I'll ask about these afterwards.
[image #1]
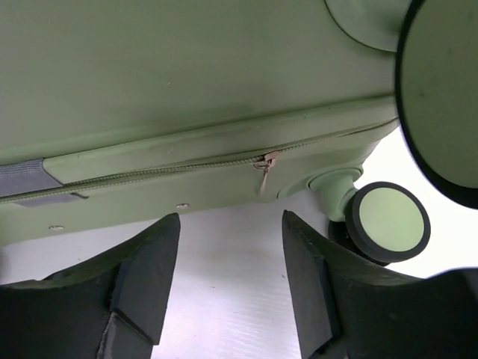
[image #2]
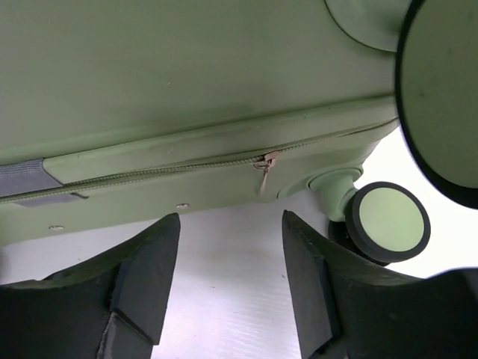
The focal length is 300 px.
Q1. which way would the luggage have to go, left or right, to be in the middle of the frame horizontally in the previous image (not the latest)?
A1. Right.

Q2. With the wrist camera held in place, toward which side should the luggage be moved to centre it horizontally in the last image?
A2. Right.

